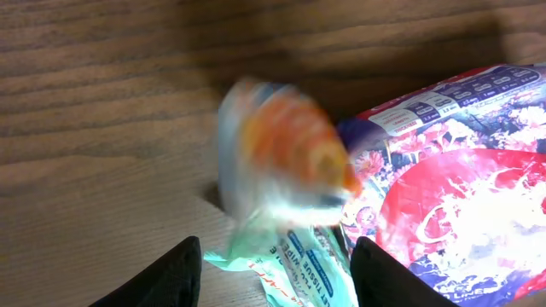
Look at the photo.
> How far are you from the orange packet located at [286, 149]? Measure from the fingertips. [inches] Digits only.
2.5
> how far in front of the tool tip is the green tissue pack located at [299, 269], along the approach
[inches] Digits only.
1.2
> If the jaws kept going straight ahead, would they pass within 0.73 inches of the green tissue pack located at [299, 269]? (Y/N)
N
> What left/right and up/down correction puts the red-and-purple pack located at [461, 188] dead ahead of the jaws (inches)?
right: 3.4, up: 0.1
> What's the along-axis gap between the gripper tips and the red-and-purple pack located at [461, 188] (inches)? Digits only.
1.4
